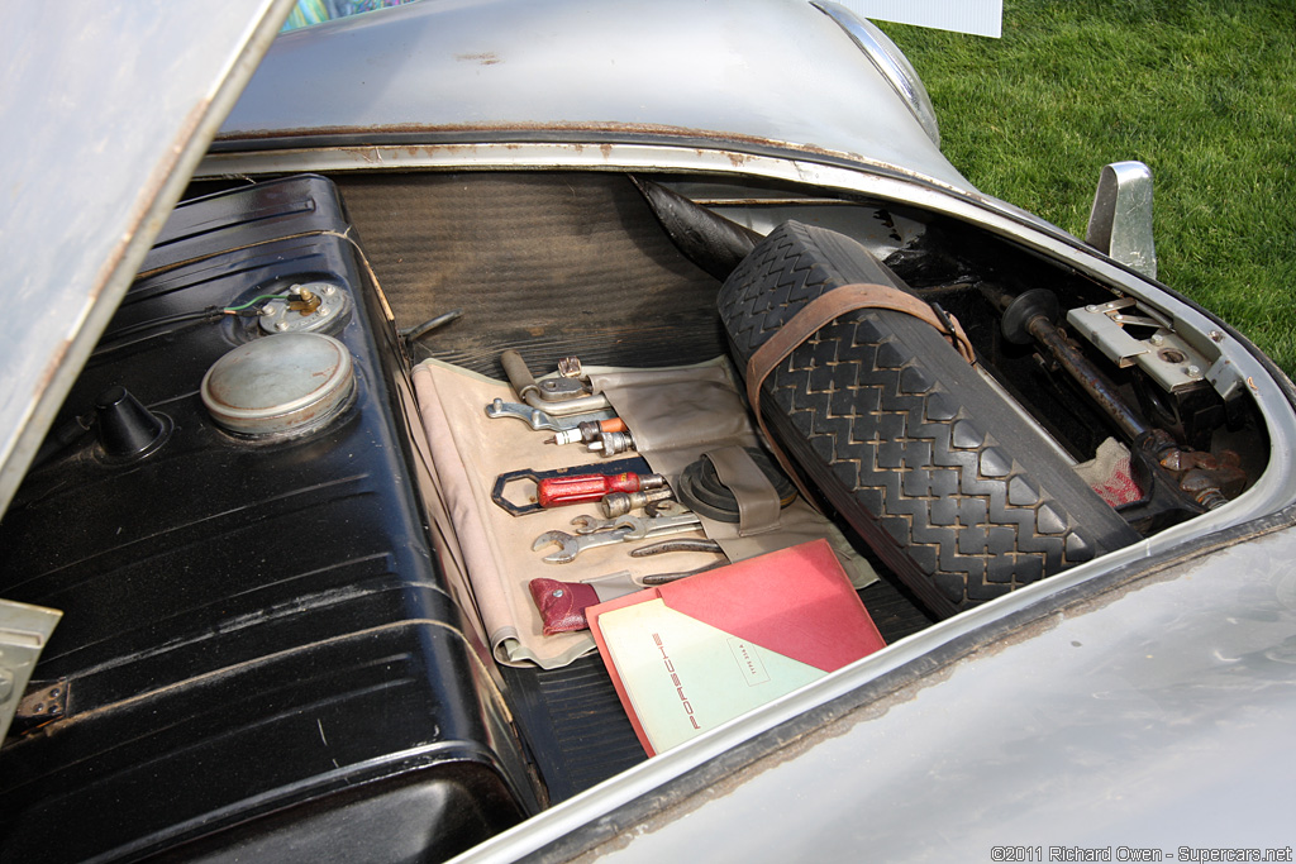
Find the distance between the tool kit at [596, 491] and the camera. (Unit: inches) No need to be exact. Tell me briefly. 40 inches.
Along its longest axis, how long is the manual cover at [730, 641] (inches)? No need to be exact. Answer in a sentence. It's 8 inches long.
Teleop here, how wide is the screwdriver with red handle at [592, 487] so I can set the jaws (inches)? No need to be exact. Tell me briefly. Somewhere near 1 inch.
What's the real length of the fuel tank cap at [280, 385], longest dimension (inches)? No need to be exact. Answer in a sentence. I'd put the fuel tank cap at [280, 385] at 4 inches.
